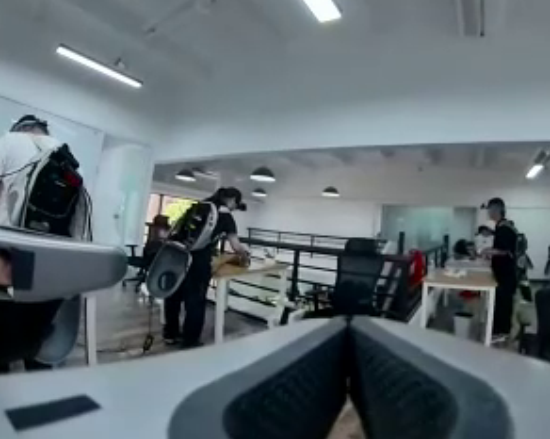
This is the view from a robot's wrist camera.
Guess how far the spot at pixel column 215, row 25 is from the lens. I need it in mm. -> 3219 millimeters
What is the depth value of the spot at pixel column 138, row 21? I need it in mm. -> 3309 millimeters
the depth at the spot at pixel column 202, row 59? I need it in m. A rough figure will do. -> 4.05 meters
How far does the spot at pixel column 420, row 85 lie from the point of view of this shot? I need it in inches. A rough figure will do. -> 95 inches
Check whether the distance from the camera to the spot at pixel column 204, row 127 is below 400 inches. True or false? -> True
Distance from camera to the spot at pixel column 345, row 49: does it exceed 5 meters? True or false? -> False
